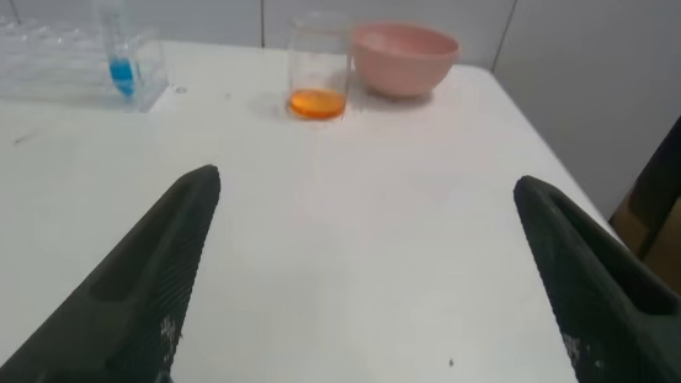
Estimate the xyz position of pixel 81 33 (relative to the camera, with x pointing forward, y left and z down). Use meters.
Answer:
(0.570, 0.373, -0.227)

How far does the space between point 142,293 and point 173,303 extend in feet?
0.041

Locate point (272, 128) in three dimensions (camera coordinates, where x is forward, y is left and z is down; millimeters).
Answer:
(463, 78, -72)

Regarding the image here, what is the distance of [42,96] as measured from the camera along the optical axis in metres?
0.470

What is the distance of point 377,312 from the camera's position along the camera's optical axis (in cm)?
27.7

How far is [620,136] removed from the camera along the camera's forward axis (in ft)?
2.651

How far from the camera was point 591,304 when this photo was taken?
8.2cm

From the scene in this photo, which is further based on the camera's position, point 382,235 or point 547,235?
point 382,235

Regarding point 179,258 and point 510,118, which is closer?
point 179,258

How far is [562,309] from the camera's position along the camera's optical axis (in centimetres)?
9.3

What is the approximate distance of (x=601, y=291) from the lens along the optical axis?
79 millimetres

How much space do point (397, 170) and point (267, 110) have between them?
18.7cm

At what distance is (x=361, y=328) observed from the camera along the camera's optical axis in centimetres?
26.6

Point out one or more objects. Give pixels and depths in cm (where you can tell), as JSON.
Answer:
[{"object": "beaker", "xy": [318, 68]}, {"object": "pink bowl", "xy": [418, 68], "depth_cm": 49.4}]

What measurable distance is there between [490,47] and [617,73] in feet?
0.807

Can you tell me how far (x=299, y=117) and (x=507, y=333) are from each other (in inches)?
13.04

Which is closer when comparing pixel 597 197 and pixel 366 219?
pixel 366 219

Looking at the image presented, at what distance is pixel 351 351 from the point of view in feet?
0.824
